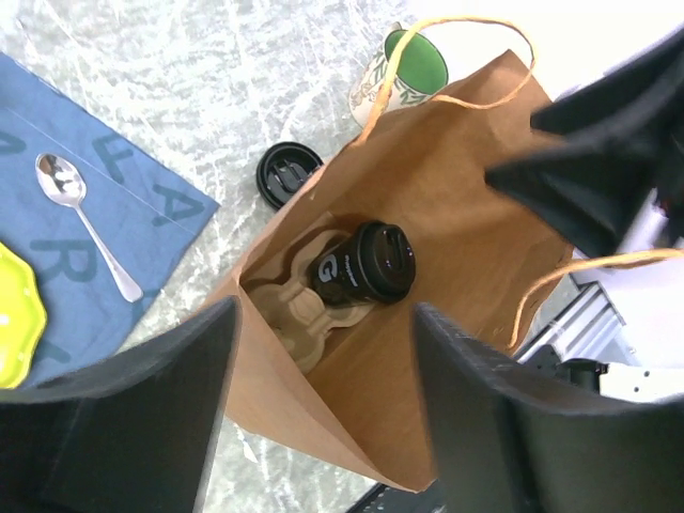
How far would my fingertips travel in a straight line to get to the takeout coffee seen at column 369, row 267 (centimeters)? Roughly 26.3 centimeters.
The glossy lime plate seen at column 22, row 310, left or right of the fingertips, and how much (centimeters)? 28.3 centimeters left, more or less.
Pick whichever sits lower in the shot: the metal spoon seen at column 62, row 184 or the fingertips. The fingertips are lower in the shot.
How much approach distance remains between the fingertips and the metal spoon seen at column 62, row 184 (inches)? 9.4 inches or so.
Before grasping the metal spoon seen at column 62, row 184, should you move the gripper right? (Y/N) N.
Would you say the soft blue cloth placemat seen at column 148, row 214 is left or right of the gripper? Left.
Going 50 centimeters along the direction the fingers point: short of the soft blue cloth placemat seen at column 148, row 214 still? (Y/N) N.
